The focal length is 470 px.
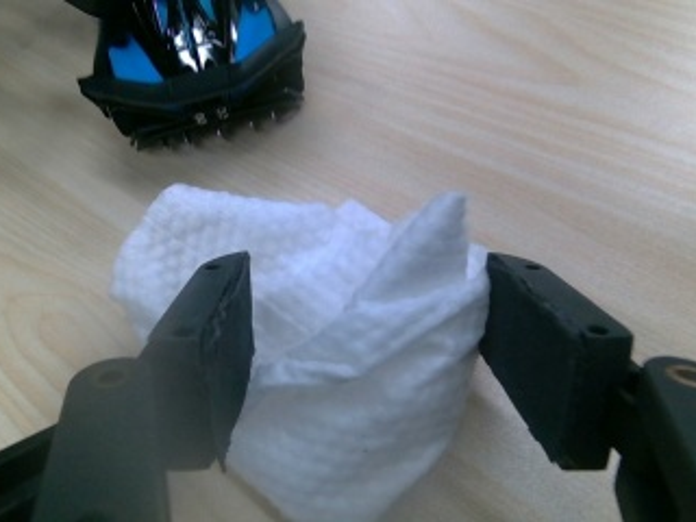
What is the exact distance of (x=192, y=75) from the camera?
133 mm

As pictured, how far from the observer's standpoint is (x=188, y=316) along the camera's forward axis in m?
0.067

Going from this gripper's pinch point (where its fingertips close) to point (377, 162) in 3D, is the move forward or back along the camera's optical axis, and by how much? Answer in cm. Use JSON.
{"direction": "forward", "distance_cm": 4.4}

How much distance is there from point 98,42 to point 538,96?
5.83 inches

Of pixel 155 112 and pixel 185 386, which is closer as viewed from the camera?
pixel 185 386

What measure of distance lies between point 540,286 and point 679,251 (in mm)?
84

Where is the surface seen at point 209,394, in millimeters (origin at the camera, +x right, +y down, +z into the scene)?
(-18, 18, 62)

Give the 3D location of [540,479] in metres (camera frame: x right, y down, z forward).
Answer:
(0.044, 0.051, 0.111)

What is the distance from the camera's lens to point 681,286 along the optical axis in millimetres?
132

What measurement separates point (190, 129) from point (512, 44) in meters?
0.122

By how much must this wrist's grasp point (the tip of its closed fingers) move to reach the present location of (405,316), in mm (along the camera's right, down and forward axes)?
(7, 3, -28)

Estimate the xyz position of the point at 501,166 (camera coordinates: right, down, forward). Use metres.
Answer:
(0.049, -0.030, 0.153)

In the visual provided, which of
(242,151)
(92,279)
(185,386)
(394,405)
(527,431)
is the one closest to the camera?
(185,386)

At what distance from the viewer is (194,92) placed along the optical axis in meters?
0.132

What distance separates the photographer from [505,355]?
3.36 inches

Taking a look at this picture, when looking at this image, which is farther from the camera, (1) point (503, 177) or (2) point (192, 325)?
(1) point (503, 177)

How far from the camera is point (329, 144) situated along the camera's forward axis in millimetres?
161

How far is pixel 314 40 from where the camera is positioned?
18.7 cm

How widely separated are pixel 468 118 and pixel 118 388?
0.466 ft

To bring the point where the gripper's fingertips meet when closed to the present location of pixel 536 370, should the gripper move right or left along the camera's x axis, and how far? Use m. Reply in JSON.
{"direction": "right", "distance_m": 0.026}

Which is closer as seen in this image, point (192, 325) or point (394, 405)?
point (192, 325)

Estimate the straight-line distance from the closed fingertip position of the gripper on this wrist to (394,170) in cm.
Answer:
5.6

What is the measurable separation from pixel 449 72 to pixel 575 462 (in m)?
0.143

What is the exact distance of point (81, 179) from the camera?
160mm

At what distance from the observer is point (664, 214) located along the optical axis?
0.467 ft

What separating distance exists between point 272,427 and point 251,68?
0.099 m

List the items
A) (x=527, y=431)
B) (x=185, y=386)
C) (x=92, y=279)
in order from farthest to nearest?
1. (x=92, y=279)
2. (x=527, y=431)
3. (x=185, y=386)
